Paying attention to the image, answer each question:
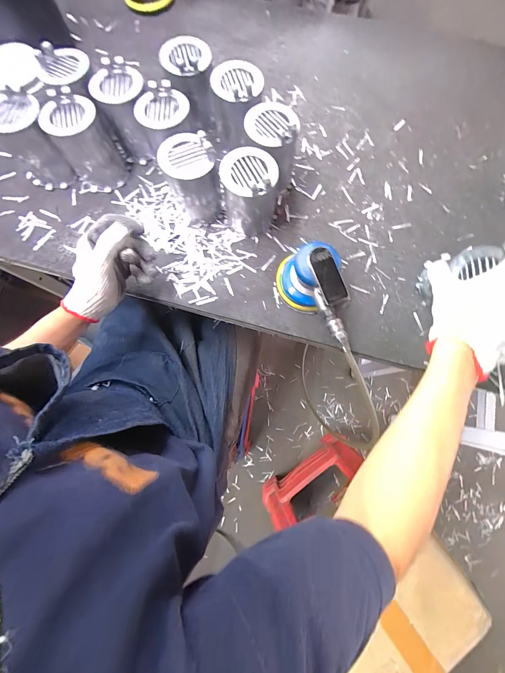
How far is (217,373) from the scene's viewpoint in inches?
21.31

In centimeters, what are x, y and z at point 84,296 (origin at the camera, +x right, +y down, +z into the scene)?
(-24.0, -5.8, 39.2)

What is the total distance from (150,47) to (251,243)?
0.55 meters

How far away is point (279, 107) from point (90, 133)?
0.32 meters

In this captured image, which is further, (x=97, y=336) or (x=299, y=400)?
(x=299, y=400)

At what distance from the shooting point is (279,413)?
119.1 centimetres

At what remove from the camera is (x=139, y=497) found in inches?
8.12

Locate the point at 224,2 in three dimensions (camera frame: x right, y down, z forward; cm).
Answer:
(-6.6, -79.5, 61.6)

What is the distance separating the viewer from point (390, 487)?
0.911 ft

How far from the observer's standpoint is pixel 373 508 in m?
0.27

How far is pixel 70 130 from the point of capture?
1.438 ft

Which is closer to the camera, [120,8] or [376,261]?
[376,261]

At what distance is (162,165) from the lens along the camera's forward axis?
16.31 inches

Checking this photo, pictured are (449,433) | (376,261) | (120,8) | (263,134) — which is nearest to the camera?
(449,433)

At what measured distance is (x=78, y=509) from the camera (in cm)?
17.5

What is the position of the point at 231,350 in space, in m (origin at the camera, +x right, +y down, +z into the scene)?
(-0.044, 0.028, 0.575)

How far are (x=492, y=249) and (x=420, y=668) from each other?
2.558 ft

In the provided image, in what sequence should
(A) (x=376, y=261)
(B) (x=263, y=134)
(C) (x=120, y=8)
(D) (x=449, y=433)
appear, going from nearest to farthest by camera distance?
1. (D) (x=449, y=433)
2. (B) (x=263, y=134)
3. (A) (x=376, y=261)
4. (C) (x=120, y=8)

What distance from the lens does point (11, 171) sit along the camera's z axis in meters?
0.55

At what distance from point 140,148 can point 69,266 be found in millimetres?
279

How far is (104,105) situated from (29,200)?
0.24 m

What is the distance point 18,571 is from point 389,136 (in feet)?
2.58
